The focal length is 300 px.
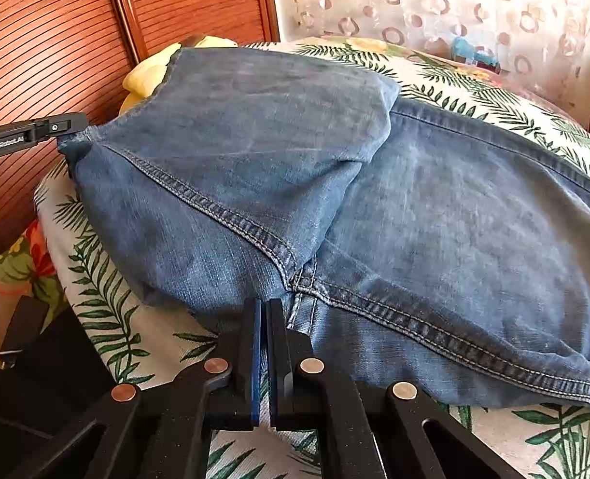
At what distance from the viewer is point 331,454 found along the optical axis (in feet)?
0.16

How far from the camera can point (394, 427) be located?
61 mm

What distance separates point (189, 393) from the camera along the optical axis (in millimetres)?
63

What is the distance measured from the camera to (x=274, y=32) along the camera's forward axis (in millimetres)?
1168

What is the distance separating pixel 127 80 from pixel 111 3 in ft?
0.90

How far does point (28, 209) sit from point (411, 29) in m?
2.18

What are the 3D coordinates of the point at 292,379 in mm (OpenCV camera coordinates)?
(0, 37, 75)

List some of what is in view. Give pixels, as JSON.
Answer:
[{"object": "pants", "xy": [361, 216]}]

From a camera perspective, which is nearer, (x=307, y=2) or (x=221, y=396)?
(x=221, y=396)

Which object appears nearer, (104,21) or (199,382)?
(199,382)

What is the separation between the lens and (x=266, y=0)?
1.02 metres

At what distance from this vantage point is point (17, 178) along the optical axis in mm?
479

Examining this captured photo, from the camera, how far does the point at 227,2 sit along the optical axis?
0.87m

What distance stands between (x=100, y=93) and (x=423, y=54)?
4.408 ft

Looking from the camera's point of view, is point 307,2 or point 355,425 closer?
point 355,425

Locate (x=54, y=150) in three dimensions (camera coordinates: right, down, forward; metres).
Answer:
(-0.585, -0.222, 0.549)

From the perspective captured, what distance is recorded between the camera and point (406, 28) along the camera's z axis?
1.54m

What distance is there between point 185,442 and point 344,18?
7.549 ft
